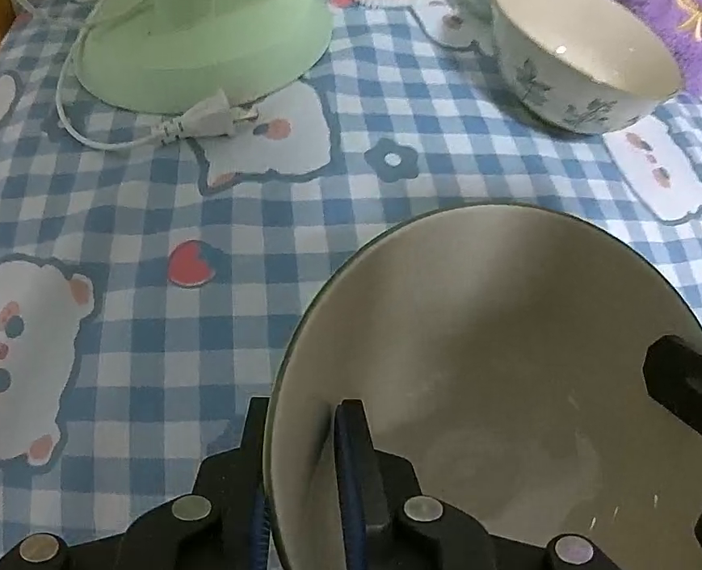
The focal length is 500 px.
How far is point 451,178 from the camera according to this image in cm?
25.2

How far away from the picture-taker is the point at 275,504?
0.08 metres

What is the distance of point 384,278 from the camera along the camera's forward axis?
12.4 centimetres

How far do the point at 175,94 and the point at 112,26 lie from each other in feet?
0.27

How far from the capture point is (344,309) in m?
0.12

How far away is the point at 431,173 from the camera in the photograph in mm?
252

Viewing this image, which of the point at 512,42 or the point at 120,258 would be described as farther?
the point at 512,42

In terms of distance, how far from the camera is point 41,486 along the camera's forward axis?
0.516 feet

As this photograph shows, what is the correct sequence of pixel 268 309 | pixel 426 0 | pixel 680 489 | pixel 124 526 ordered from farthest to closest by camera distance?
pixel 426 0, pixel 268 309, pixel 124 526, pixel 680 489

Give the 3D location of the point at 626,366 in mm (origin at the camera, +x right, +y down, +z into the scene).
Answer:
(83, 24, 132)

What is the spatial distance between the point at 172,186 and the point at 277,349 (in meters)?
0.10

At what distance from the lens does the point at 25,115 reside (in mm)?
240

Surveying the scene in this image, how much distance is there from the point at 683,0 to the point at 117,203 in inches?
16.94

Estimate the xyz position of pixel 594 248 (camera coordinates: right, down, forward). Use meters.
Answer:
(0.069, -0.010, 0.128)

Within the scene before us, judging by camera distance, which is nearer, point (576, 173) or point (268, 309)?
point (268, 309)

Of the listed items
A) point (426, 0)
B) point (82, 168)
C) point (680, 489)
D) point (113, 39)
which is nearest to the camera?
point (680, 489)

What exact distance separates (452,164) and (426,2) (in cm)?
17.4

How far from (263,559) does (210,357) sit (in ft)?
0.42

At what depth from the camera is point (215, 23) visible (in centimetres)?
26.2

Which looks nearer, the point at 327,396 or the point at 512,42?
the point at 327,396

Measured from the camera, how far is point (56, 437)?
0.549 ft

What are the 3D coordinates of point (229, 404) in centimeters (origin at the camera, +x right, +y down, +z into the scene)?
(-4.7, 4.7, 18.6)

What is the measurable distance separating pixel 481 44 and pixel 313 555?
1.088 feet
